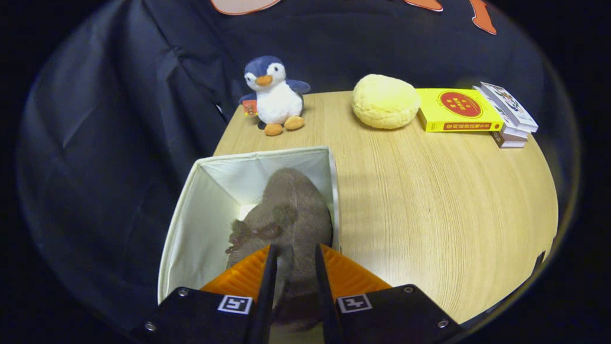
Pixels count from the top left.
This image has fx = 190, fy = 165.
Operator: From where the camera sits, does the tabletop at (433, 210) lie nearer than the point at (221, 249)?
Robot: no
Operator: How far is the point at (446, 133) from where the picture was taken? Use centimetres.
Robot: 39.6cm
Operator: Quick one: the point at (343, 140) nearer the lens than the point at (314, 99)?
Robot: yes
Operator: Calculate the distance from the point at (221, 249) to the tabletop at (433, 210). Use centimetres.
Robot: 38.0cm
